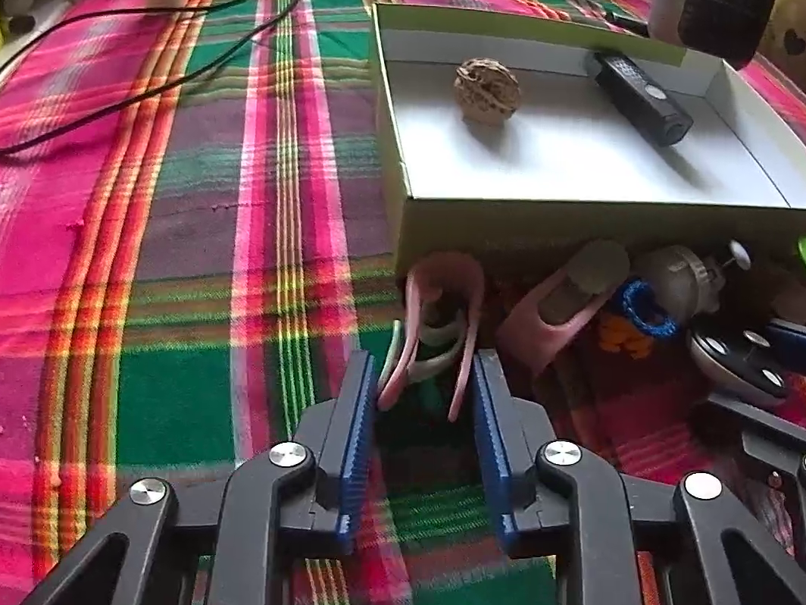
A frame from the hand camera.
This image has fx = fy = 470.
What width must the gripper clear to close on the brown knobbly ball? 31mm
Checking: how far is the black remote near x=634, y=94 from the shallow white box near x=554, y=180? 80mm
